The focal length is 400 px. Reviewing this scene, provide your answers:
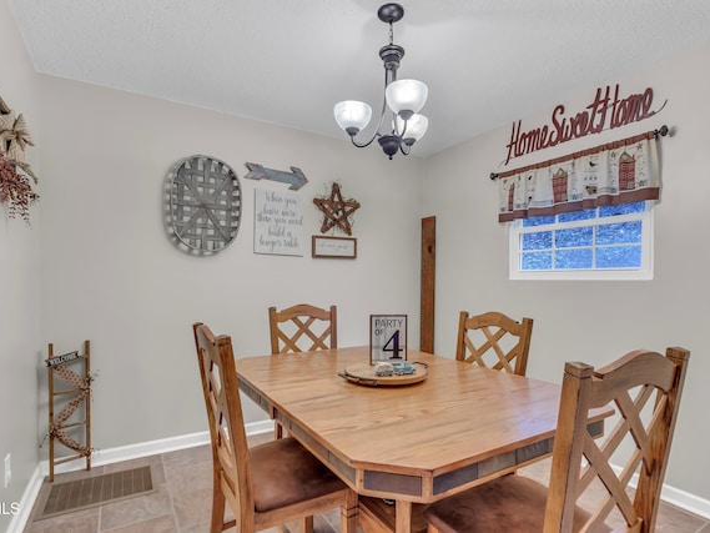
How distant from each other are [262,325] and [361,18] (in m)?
2.17

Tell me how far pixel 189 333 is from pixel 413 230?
87.9 inches

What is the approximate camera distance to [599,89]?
2582mm

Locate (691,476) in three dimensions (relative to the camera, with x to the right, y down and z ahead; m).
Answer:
(1.78, 1.11, 2.15)

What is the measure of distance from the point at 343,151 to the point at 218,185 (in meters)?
1.16

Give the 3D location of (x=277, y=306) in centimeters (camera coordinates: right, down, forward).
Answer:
(-62, 32, 322)

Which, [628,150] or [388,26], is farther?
[628,150]

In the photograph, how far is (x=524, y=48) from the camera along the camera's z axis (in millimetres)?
2186

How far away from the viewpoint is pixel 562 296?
2.79 m

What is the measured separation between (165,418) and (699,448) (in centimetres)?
318

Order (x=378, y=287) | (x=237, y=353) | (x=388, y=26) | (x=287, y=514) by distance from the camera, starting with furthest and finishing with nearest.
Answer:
(x=378, y=287) > (x=237, y=353) > (x=388, y=26) > (x=287, y=514)

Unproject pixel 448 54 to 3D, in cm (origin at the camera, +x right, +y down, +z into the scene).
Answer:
(52, -117, 224)

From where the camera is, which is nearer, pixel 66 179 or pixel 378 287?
pixel 66 179

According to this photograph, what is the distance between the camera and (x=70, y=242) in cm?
251

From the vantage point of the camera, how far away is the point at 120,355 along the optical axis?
8.69ft

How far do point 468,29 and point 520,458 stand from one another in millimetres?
1935

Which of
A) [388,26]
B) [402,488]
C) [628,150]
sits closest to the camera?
[402,488]

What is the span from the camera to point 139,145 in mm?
2718

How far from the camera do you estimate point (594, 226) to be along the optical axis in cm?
268

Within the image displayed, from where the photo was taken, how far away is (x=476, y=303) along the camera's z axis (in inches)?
135

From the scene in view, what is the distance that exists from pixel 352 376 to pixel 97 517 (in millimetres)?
1535

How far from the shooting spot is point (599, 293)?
2.58 metres

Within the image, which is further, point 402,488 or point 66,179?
point 66,179
